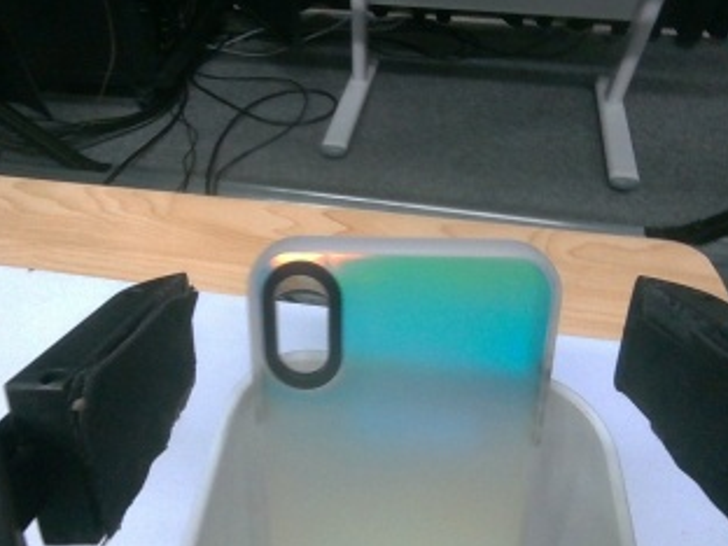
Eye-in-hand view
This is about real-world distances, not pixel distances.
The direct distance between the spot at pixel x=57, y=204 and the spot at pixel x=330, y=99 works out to 129.6cm.
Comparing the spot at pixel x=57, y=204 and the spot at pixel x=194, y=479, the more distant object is the spot at pixel x=57, y=204.
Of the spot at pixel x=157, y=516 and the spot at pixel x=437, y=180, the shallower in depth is the spot at pixel x=157, y=516.
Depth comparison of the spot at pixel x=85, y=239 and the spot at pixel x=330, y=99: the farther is the spot at pixel x=330, y=99.
